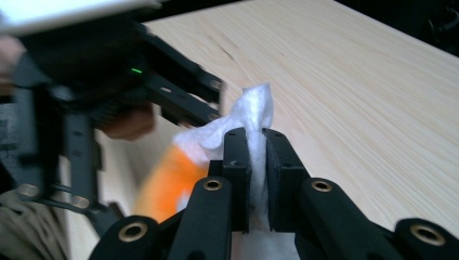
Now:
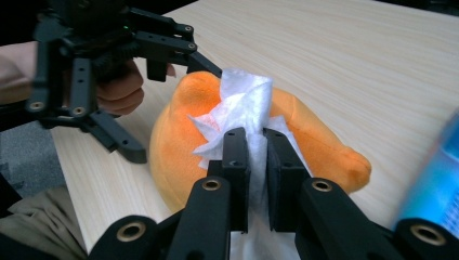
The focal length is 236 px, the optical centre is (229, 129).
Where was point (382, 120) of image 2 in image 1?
[439, 209]
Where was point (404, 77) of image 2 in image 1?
out of view
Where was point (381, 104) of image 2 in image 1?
[438, 186]
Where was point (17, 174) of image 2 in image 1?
[16, 135]
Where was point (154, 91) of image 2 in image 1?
hidden
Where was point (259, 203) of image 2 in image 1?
moved
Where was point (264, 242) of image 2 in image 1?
moved
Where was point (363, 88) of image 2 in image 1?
[417, 159]
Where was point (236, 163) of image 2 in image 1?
on the gripper
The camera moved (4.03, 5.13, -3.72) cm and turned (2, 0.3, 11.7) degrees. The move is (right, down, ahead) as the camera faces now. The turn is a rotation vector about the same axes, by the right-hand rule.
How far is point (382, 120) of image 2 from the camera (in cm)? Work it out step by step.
Match in image 1: (439, 209)
Lens distortion: small
Without the rotation = (439, 209) rotated by (-2, -0.3, -11.7) degrees = (451, 173)
Parallax in x = 451 - 382 = 69 px
Pixels from centre = 451 - 229 = 222 px
Depth = (focal length × move right - pixels from centre × move ahead) / parallax = (236 × 4.03 - 222 × (-3.72)) / 69 = (951.08 - (-825.84)) / 69 = 1776.92 / 69 = 25.8 cm
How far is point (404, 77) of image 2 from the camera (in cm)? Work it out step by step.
Match in image 1: out of view, so can't triangulate
Depth by eye ≈ 30.0 cm
